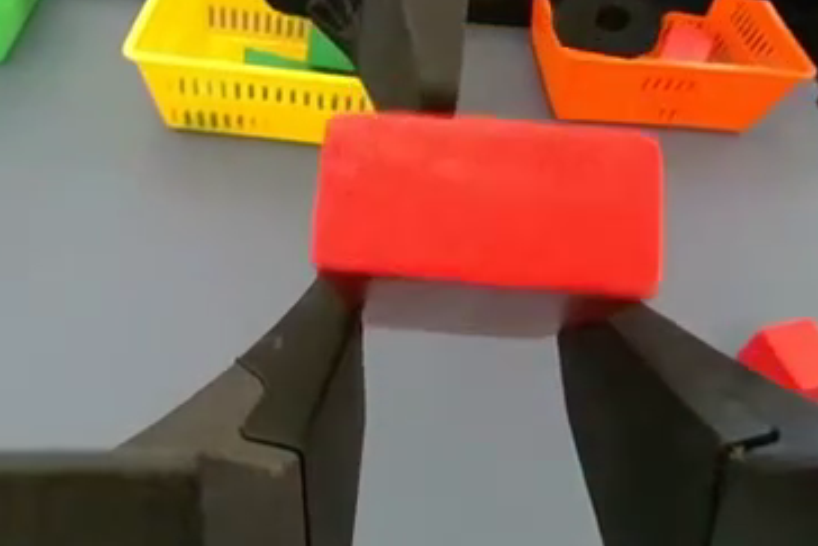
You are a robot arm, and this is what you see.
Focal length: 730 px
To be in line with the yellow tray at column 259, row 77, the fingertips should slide 7.7 centimetres left.
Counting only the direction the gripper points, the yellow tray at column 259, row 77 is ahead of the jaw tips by 25.5 centimetres.
